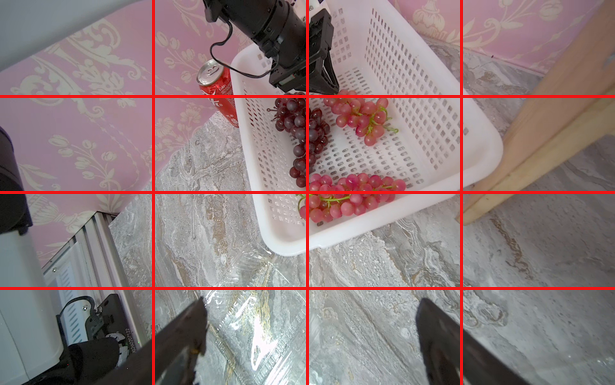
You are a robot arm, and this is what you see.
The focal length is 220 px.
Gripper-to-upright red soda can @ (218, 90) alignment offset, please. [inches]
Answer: left by 6.1, up by 2.5
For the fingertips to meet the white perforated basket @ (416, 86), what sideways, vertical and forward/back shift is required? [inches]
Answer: right by 5.8, up by 2.8, forward by 10.3
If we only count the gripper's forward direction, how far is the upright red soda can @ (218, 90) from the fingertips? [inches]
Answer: 13.3
